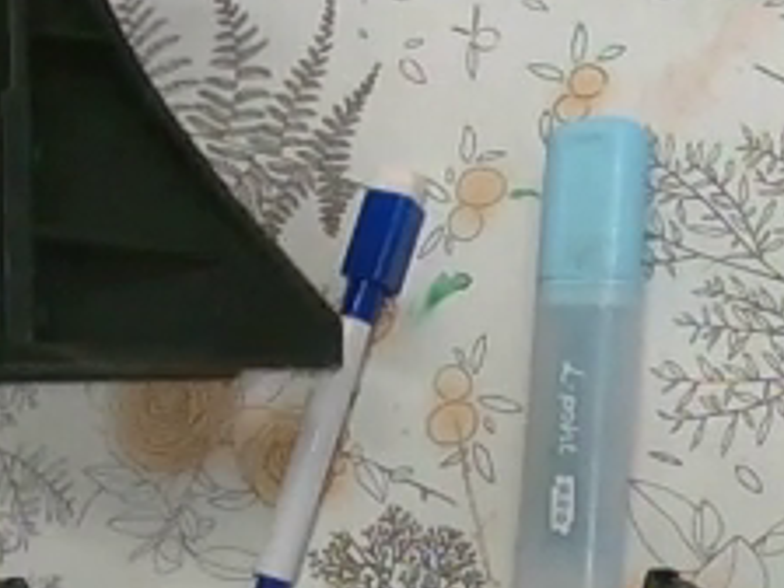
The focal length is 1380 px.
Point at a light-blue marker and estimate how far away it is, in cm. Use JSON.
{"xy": [582, 386], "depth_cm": 30.3}
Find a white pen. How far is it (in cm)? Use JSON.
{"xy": [390, 222], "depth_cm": 33.9}
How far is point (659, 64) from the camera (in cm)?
33.2
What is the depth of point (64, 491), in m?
0.372
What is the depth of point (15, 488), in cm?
37.9
